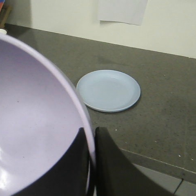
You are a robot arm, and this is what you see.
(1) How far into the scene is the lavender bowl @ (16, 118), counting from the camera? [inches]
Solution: ~6.5 in
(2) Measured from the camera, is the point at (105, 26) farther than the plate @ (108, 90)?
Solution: Yes
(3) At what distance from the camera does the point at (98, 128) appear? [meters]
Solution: ~0.116 m
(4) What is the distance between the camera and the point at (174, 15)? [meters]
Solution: ~0.874 m
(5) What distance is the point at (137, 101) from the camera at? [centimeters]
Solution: ~71.8 cm
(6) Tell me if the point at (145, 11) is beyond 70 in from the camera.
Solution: No
